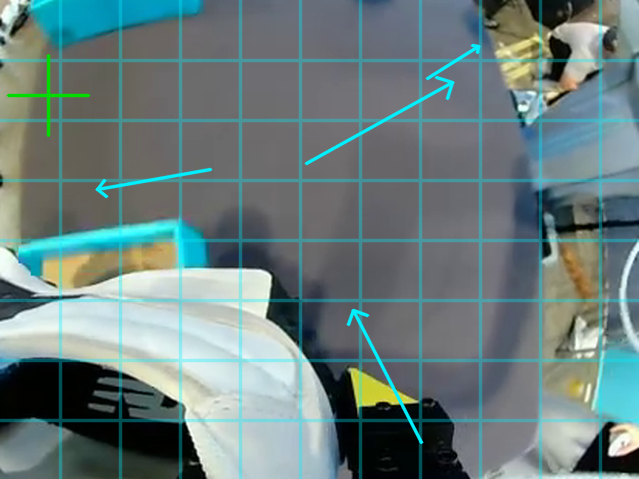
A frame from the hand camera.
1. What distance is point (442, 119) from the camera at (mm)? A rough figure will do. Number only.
540
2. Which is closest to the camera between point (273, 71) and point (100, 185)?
point (100, 185)
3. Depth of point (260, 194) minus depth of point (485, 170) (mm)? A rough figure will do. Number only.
-88
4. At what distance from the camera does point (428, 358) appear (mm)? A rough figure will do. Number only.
505
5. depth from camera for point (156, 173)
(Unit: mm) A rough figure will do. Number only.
435
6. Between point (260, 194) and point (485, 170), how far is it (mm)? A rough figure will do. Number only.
416
